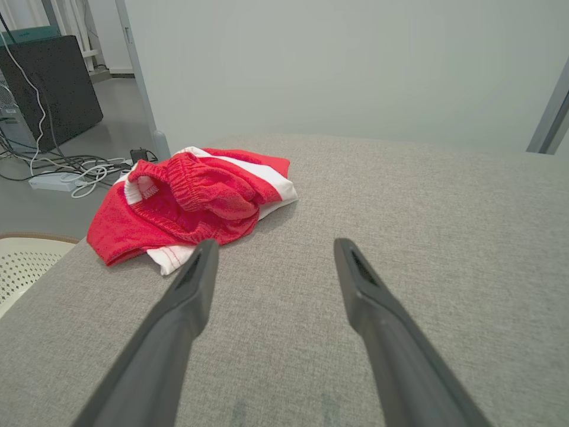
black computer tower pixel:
(41, 82)
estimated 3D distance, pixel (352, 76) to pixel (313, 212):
51 cm
